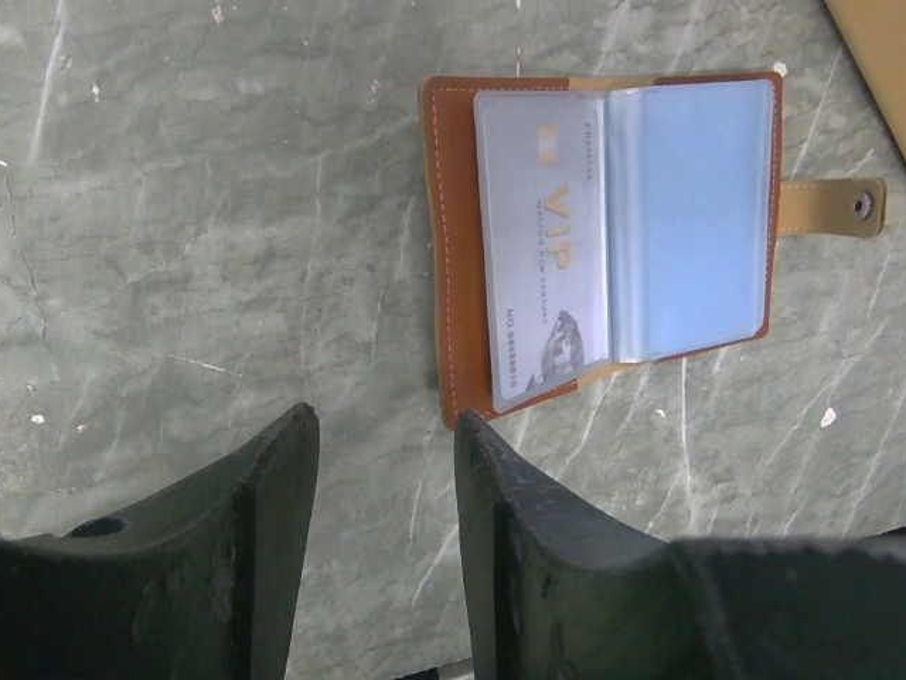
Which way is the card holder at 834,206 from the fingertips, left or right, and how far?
right by 16.5cm
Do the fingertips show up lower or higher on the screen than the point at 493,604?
higher
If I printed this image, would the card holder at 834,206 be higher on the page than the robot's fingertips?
yes
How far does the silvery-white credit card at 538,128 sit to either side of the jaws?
right by 4.3cm
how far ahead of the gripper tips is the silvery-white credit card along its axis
8.4cm
